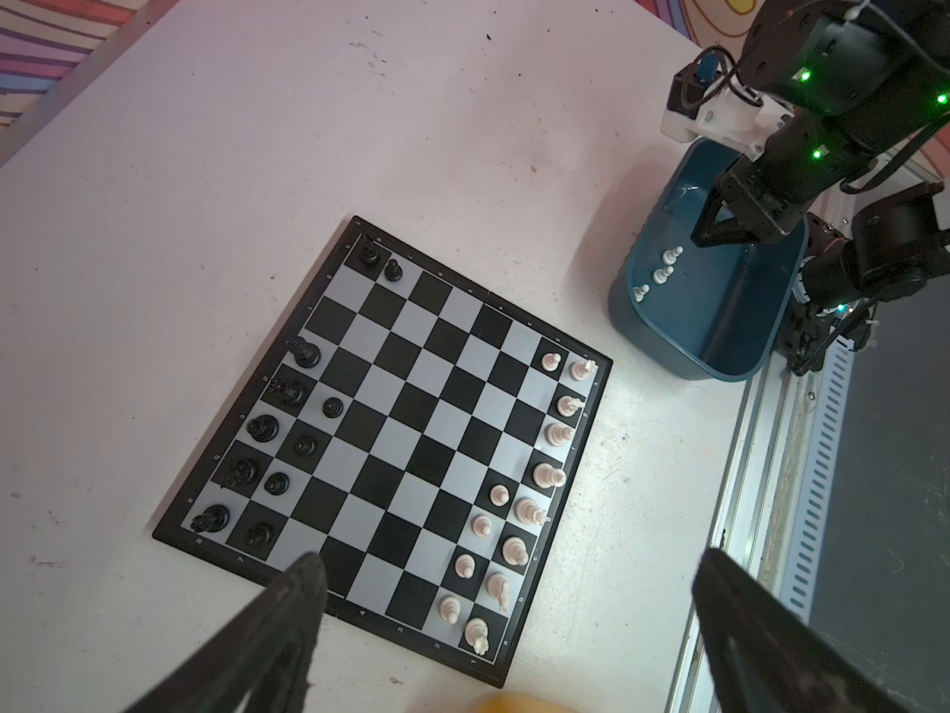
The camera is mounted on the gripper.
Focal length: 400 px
Quick question: does the black-and-silver checked chessboard at (439, 382) need to move left to line up with the motionless gripper? -> no
is the white chessmen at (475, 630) farther than 60 cm from the gripper fingertips, measured straight-line? -> no
in the photo, does the black-and-silver checked chessboard at (439, 382) have to go down or up to get to the white chessmen? -> down
